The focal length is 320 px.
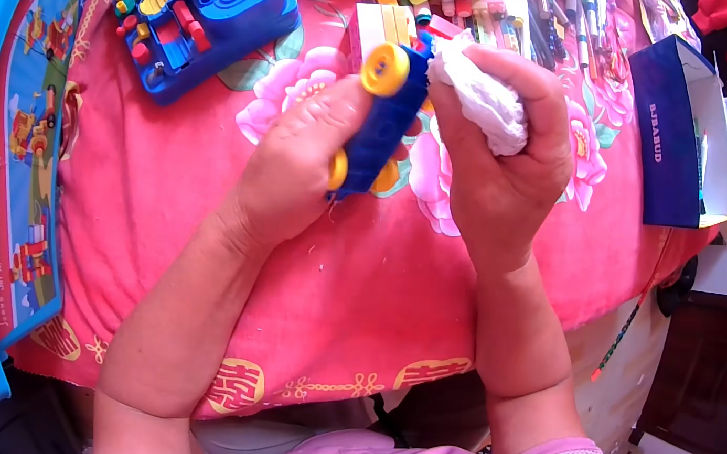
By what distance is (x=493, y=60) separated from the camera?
0.375 feet

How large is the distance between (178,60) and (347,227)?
0.17 metres

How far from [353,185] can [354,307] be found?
9.0 cm

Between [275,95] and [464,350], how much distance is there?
0.870 ft

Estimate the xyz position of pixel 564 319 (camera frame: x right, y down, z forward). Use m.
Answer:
(0.220, 0.109, 0.293)

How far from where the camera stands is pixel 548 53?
24.5 centimetres

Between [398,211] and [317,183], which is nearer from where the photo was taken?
[317,183]

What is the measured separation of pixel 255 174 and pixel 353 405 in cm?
69.2

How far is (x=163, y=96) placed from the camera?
0.19 metres

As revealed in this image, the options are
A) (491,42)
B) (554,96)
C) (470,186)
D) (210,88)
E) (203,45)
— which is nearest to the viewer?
(554,96)

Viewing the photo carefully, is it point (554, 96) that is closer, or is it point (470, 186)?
point (554, 96)

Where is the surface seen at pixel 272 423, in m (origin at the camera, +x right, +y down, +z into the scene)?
(-0.136, 0.320, 0.430)

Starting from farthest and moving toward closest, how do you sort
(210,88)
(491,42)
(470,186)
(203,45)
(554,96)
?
(491,42)
(210,88)
(203,45)
(470,186)
(554,96)

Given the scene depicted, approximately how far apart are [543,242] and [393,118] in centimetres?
19.1

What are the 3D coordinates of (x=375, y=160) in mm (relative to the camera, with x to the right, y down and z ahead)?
(8, -40, 194)

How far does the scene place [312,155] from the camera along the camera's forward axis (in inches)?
6.05

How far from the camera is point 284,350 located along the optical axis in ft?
0.75

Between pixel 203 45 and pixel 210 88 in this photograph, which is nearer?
pixel 203 45

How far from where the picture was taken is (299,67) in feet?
0.72

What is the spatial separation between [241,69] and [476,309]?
270mm

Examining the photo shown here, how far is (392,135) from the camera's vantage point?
180 millimetres

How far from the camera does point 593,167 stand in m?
0.28

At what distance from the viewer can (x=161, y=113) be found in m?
0.20
